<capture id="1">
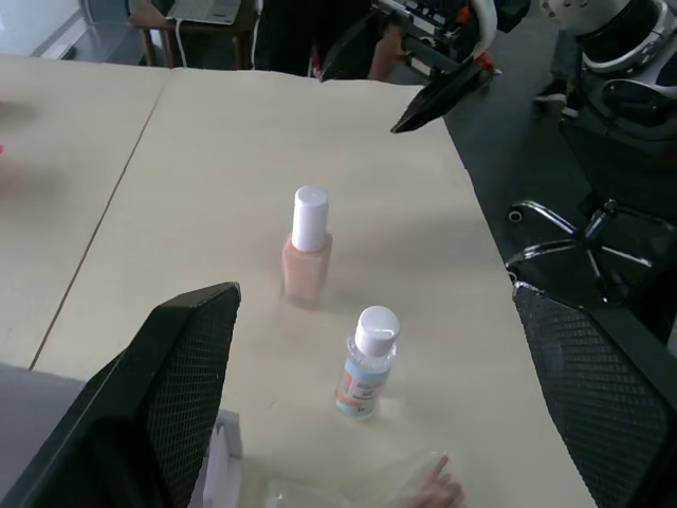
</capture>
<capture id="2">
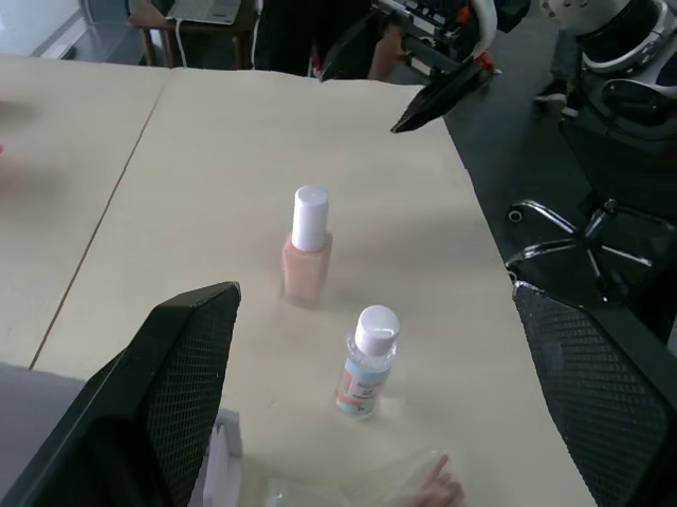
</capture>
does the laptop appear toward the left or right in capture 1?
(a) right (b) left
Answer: (b)
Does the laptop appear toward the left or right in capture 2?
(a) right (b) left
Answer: (b)
